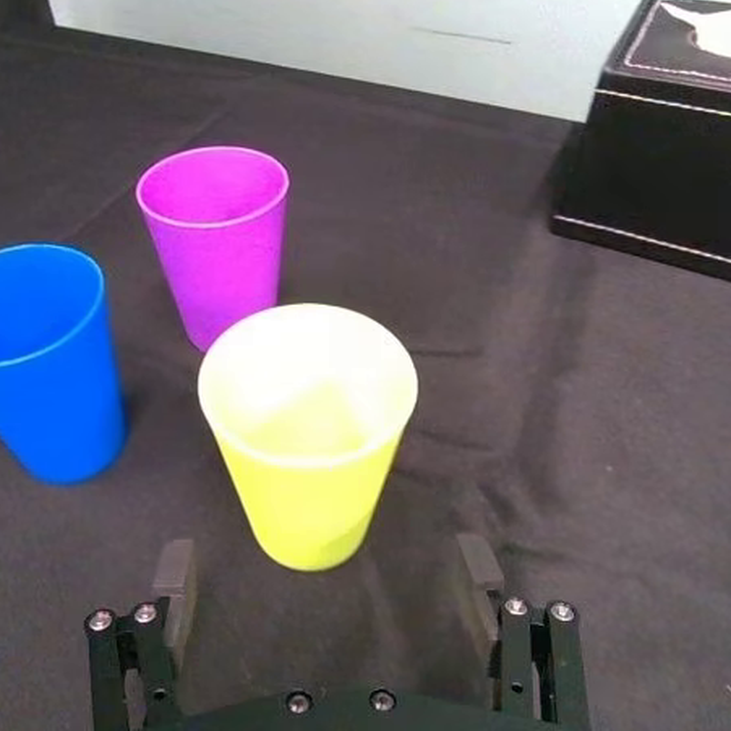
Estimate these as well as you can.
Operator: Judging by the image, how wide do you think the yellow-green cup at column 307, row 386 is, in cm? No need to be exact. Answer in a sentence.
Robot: The yellow-green cup at column 307, row 386 is approximately 6 cm in width.
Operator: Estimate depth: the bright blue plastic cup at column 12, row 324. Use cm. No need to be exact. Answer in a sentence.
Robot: From where the picture was taken, the bright blue plastic cup at column 12, row 324 is about 26 cm away.
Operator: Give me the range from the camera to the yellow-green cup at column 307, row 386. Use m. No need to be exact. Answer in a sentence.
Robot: The yellow-green cup at column 307, row 386 lies at roughly 0.23 m from the camera.
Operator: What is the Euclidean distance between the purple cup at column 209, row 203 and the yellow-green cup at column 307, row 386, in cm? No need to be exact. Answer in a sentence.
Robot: As the crow flies, the purple cup at column 209, row 203 to the yellow-green cup at column 307, row 386 is 13 cm.
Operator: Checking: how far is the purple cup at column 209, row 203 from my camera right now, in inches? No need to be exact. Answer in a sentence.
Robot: The camera is separated from the purple cup at column 209, row 203 by 12 in.
